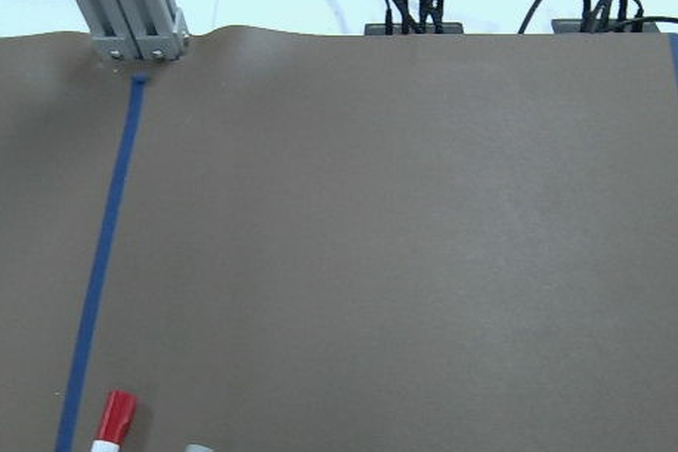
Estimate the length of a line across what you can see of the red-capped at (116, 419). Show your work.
Real size ≈ 2.9 cm
Edge pixels: (110, 440), (125, 392)
Size in the image = √((125 − 110)² + (440 − 392)²) = 50 px
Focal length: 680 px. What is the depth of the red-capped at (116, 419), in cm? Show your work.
Depth = focal length × real size ÷ size in the image = 680 × 2.9 ÷ 50 = 39.4 cm
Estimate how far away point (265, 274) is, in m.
0.448
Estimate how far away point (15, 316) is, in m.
0.448
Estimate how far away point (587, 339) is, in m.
0.413
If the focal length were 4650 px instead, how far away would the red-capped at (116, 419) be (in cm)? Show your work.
Depth = focal length × real size ÷ size in the image = 4650 × 2.9 ÷ 50 = 269.7 cm
